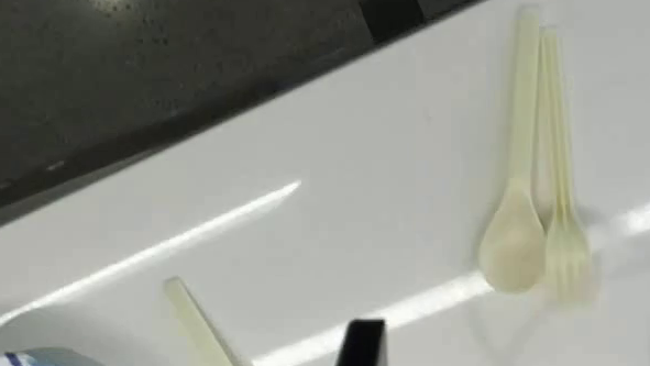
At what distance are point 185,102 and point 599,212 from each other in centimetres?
102.5

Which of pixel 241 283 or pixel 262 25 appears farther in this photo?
pixel 262 25

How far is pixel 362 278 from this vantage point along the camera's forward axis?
1.469 ft

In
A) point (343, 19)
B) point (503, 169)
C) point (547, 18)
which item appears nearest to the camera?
point (547, 18)

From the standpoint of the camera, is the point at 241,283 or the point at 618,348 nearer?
the point at 618,348

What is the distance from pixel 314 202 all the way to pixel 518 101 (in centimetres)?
12.2

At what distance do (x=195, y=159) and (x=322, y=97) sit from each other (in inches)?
3.12

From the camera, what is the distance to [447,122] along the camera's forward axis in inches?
16.26

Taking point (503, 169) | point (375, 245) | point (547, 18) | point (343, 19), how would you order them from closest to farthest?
point (547, 18) < point (503, 169) < point (375, 245) < point (343, 19)

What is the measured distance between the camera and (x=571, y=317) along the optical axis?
42.7 centimetres

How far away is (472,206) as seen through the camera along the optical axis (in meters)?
0.422

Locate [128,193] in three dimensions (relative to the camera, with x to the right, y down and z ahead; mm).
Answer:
(-105, 7, 465)

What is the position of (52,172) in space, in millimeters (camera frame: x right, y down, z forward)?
(-444, -14, 1436)

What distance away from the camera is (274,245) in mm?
454

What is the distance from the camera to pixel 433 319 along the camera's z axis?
0.445m

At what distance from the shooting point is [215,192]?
0.453m

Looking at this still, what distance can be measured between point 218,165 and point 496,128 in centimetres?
15.0

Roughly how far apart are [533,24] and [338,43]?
90.2 cm

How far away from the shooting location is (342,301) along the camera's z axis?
454 millimetres

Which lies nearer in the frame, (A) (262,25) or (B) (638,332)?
(B) (638,332)

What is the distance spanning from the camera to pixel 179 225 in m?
0.463

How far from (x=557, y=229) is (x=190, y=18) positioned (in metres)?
1.008

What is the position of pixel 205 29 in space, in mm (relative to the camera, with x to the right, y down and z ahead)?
(-179, -236, 1320)
